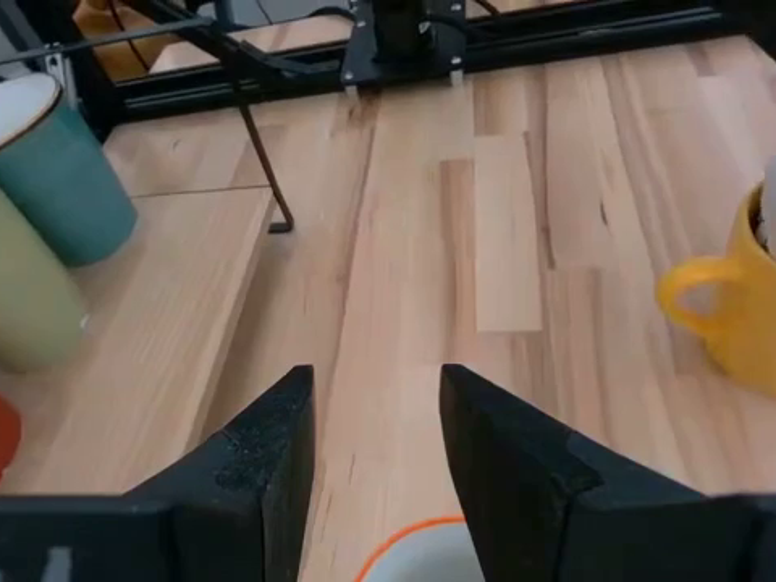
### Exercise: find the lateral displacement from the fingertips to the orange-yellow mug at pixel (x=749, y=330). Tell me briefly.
Approximately 193 mm right.

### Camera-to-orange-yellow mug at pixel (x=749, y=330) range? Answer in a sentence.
The camera is 256 mm from the orange-yellow mug at pixel (x=749, y=330).

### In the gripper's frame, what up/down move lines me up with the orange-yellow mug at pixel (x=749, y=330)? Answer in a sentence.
The gripper's vertical error to the orange-yellow mug at pixel (x=749, y=330), expressed in its own frame, is 50 mm down.

